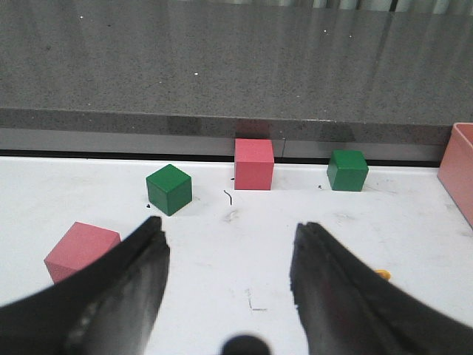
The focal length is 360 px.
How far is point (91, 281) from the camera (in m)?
0.08
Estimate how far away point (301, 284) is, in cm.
10.8
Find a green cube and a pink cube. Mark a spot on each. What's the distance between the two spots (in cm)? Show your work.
Green cube: pixel (170, 185), depth ~ 52.1 cm
Pink cube: pixel (86, 242), depth ~ 42.5 cm
Gap across the image ~ 10.0 cm
Depth gap = 52.1 - 42.5 = 9.6 cm
Distance = sqrt(gap across the image**2 + depth gap**2) = sqrt(10.0**2 + 9.6**2) = 13.9 cm
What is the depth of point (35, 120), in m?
0.59
